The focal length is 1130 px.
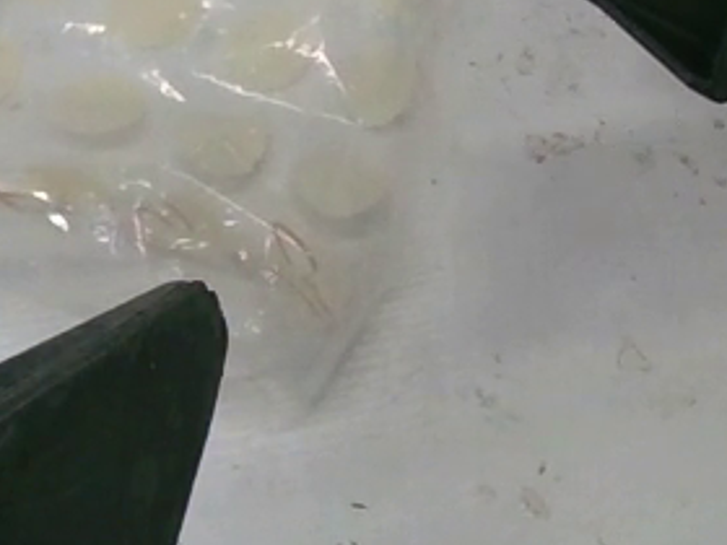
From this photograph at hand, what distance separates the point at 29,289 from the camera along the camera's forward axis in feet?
1.213

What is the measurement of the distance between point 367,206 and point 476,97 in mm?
56

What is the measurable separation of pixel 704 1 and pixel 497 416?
179mm

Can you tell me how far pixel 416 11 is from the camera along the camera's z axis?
40.0 cm

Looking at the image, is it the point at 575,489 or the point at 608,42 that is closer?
the point at 575,489

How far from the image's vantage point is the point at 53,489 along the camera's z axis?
4.45 inches

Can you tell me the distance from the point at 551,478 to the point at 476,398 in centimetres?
3.6

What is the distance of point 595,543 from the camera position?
1.204ft

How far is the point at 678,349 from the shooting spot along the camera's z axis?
15.04 inches

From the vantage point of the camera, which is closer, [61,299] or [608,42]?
[61,299]

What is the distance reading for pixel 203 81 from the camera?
1.271ft

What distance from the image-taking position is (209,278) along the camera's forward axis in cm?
37.4

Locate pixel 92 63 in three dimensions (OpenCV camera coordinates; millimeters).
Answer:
(-86, -69, 386)

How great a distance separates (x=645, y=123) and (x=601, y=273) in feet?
0.196

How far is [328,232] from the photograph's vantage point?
38.1 centimetres

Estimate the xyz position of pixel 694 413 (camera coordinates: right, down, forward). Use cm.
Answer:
(11.4, 4.9, 37.8)

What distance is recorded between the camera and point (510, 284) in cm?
38.2

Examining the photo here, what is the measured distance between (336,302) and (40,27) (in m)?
0.132

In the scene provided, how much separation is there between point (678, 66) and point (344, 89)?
0.179 metres

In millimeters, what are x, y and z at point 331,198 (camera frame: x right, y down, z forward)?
(-9, -25, 383)
